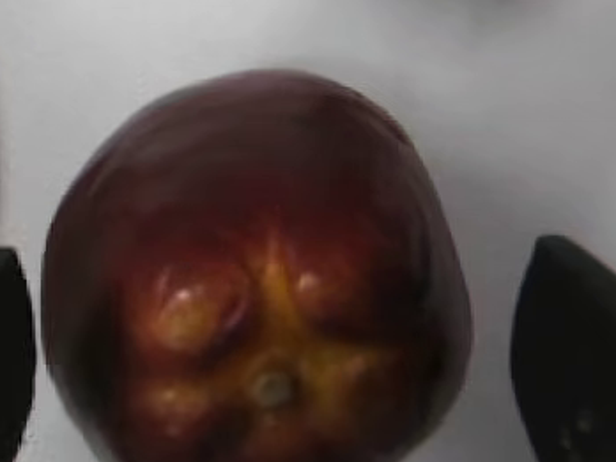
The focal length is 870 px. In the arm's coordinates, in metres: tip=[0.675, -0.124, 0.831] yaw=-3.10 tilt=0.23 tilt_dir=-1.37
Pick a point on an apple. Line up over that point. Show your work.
Apple: at (254, 291)
Spot straight below the gripper: (277, 316)
Error right in the image ≈ -0.002 m
Error up in the image ≈ 0.015 m
Image right, in the arm's axes = (cos(yaw), sin(yaw)) = (cos(-3.10), sin(-3.10)) = (-0.999, -0.042)
Image up, in the arm's axes = (-sin(yaw), cos(yaw)) = (0.042, -0.999)
Move = error right × image right + error up × image up = -0.002 × (-0.999, -0.042) + 0.015 × (0.042, -0.999) = (0.003, -0.015) m
Target = tip + move = (0.675, -0.124) + (0.003, -0.015) = (0.678, -0.139) m
Distance to move = √(0.003² + (-0.015)²) = 0.015 m
Lined up to begin with (within 0.02 m)? 0.015 < 0.02, so yes
